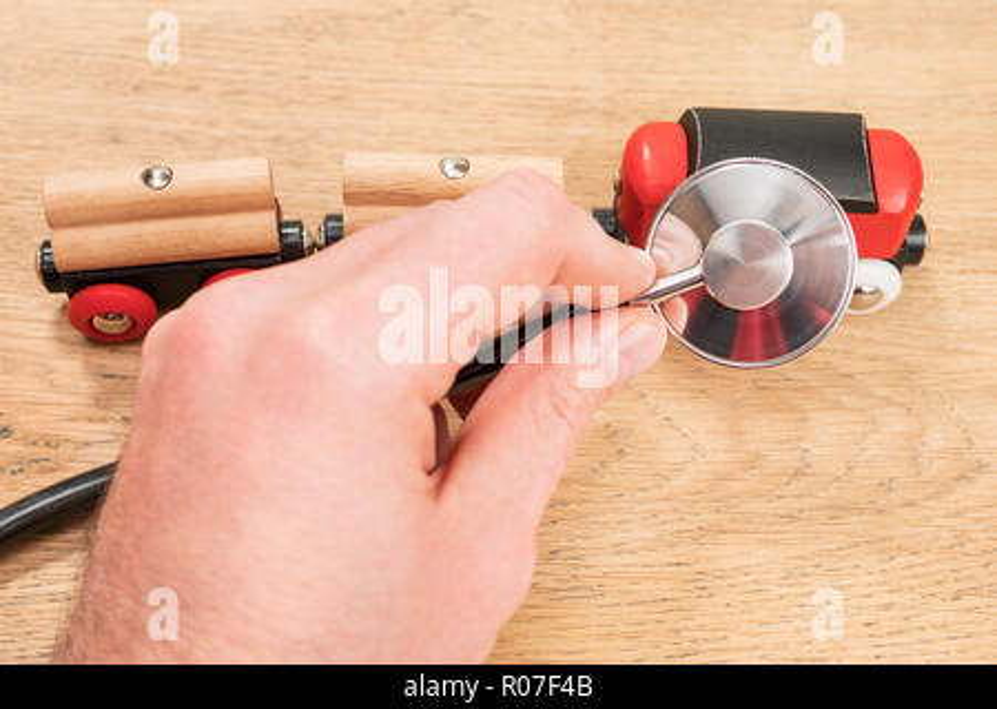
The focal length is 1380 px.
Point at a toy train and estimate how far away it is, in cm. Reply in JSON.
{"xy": [244, 222], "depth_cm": 31.6}
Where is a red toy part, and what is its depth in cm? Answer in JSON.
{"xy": [672, 167], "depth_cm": 31.6}
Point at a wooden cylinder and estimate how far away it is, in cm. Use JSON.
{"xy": [162, 216], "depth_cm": 31.4}
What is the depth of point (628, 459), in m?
0.319
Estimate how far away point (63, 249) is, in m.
0.313
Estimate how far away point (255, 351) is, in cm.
23.9
